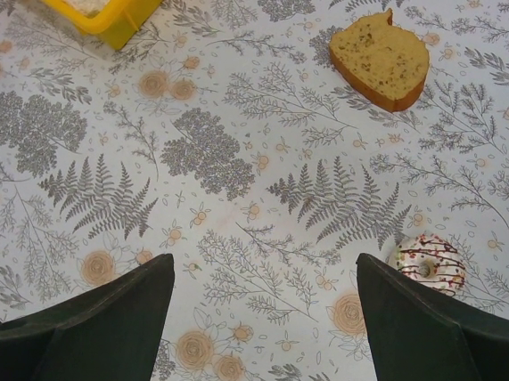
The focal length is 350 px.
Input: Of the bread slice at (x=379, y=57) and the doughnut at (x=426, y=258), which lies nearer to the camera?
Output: The doughnut
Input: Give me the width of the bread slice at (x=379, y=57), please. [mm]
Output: 114 millimetres
